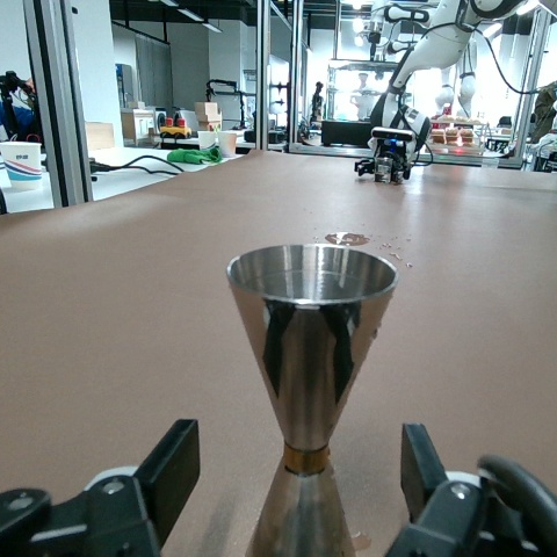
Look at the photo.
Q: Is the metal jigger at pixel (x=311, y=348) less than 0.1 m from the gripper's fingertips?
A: yes
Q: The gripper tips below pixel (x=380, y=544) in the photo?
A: no
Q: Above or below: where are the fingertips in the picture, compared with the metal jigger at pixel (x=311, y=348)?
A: below
